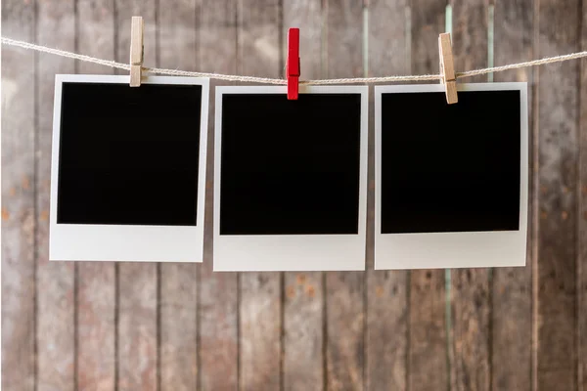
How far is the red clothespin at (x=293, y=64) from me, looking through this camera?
317mm.
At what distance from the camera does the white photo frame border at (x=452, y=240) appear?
344mm.
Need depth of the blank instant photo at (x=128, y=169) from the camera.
335mm.
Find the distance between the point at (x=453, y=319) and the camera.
369mm.
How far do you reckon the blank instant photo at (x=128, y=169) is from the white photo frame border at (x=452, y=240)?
194mm.
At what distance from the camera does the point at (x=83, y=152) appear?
330mm.
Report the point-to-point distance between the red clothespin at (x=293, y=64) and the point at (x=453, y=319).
189mm.
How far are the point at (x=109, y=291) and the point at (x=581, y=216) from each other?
304mm.
